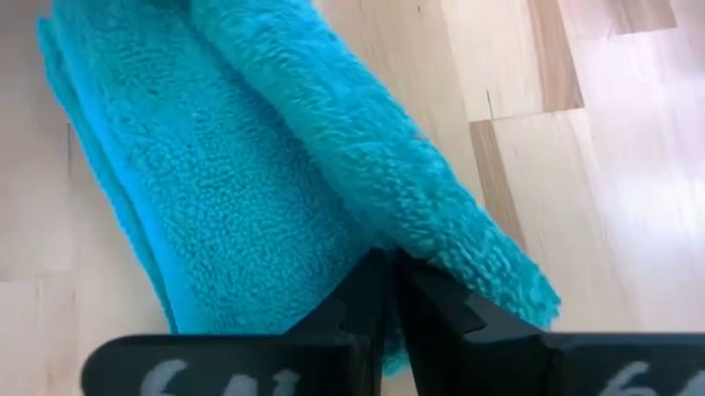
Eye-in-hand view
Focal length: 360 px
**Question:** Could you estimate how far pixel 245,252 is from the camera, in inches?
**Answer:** Close to 4.3 in.

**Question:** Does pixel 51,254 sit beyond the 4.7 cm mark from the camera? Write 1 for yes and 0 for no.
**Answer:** 1

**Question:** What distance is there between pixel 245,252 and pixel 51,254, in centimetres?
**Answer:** Looks like 6.1 cm.

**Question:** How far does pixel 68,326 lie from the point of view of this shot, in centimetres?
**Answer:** It's about 10.7 cm away.

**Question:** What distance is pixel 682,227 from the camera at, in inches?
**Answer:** Maybe 4.8 in.

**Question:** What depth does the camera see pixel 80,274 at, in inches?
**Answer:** Roughly 4.3 in.

